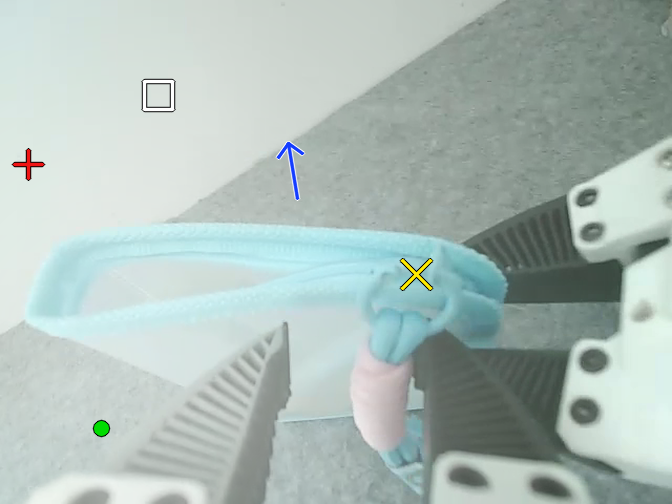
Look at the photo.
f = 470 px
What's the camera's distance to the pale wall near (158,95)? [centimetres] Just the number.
41.9
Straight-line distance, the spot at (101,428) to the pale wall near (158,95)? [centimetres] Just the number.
27.7
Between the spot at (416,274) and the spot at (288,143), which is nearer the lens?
spot at (416,274)
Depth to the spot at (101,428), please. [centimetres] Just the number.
34.9
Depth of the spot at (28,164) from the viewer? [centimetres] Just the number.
39.1
